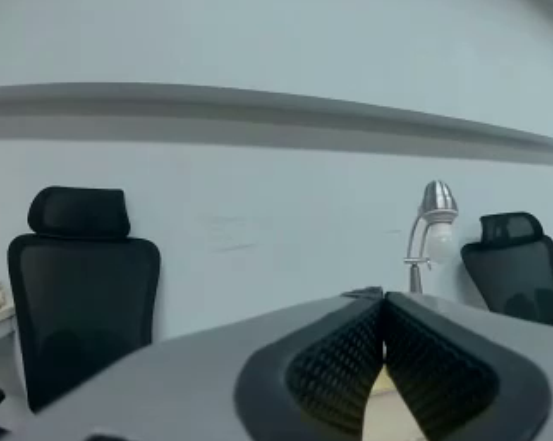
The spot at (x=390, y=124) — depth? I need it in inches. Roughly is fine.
39 inches
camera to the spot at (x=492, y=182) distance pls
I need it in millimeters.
1027 millimeters
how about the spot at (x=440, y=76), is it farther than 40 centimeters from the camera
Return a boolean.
true
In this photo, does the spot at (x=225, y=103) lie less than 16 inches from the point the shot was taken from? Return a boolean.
false
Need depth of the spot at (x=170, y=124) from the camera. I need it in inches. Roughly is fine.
37 inches
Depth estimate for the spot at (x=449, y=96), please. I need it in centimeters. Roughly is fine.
86 centimeters
